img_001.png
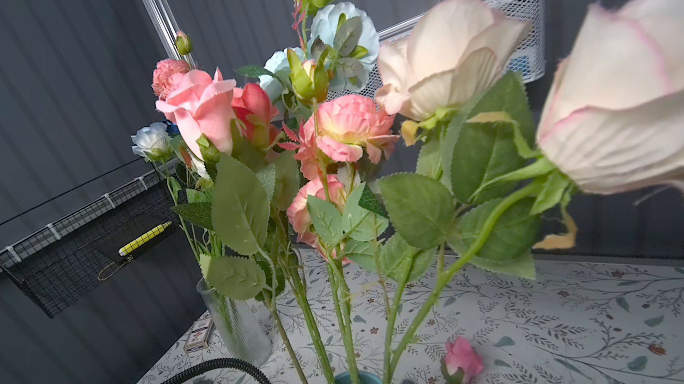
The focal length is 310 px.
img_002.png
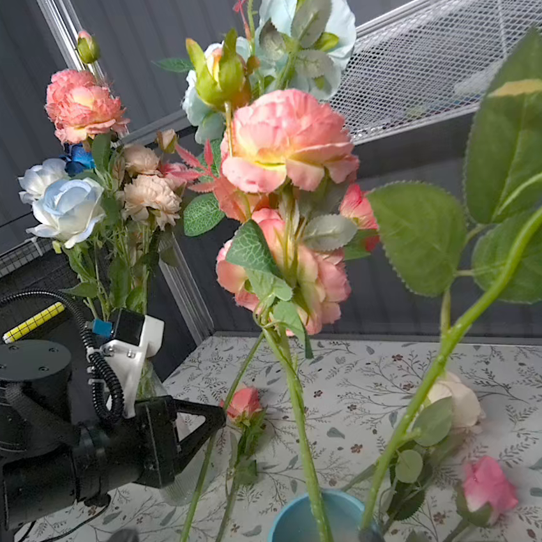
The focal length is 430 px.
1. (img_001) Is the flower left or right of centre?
right
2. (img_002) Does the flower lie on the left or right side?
left
